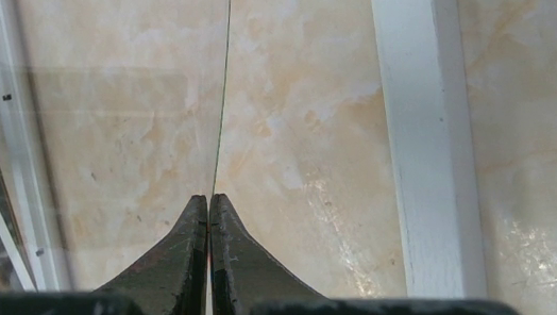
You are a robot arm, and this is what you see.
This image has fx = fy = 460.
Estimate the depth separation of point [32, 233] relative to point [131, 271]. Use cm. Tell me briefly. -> 27.3 cm farther.
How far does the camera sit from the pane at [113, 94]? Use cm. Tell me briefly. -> 29.7 cm from the camera.
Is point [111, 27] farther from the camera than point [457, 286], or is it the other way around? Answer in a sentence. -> Point [111, 27] sits farther back.
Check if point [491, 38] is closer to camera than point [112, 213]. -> yes
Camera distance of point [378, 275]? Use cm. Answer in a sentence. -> Its depth is about 21.1 cm.
